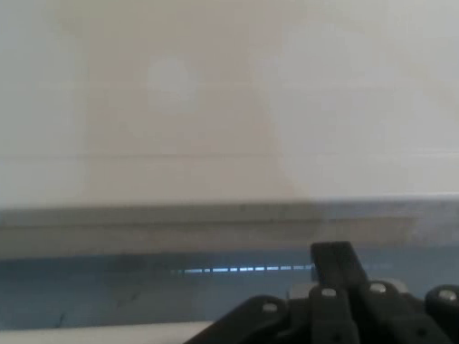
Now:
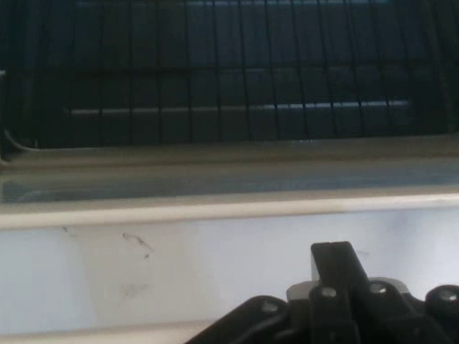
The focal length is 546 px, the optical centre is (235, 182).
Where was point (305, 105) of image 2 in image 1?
[294, 268]
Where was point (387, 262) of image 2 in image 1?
out of view
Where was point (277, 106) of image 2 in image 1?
[267, 269]
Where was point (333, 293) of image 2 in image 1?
on the gripper
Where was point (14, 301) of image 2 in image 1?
out of view
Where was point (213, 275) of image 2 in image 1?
out of view
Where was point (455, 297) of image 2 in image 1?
on the gripper
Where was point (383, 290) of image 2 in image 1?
on the gripper
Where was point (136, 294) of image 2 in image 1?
out of view
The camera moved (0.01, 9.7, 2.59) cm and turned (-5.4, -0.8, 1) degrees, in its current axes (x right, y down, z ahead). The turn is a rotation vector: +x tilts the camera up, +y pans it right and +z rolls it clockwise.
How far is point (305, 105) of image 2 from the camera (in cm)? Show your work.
Match in image 1: (294, 268)
Lens distortion: small
With the camera's turn undone = (294, 268) rotated by (5.4, 0.8, -1) degrees = (302, 215)
Shift in y = 215 - 105 = 110 px
Pixels from centre = 215 - 182 = 33 px
Depth = (focal length * move down - pixels from centre * move ahead) / shift = (546 * 9.7 - 33 * 2.59) / 110 = (5296.2 - 85.47) / 110 = 5210.73 / 110 = 47.4 cm
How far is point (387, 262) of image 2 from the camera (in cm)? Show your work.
Match in image 1: out of view, so can't triangulate
Estimated depth ≈ 43.6 cm
